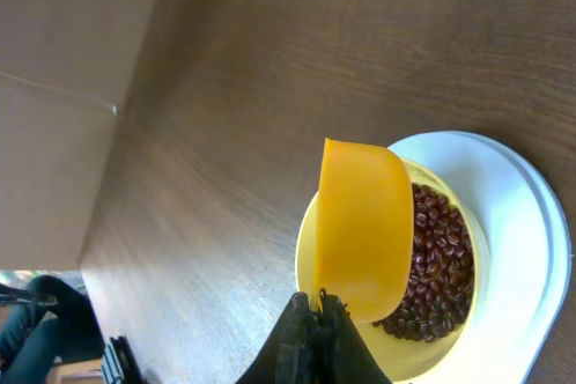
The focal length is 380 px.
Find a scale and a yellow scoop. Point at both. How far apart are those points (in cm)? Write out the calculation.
Scale: at (501, 187), depth ≈ 20.7 cm
Yellow scoop: at (364, 194), depth ≈ 12.3 cm
Offset in the image plane ≈ 8.6 cm
Depth offset = 20.7 - 12.3 = 8.4 cm
Distance = √(offset in the image plane² + depth offset²) = √(8.6² + 8.4²) = 12.0 cm
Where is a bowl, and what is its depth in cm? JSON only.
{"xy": [408, 360], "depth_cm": 20.6}
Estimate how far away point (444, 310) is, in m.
0.209
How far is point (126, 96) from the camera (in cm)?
81.9
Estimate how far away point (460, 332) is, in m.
0.198
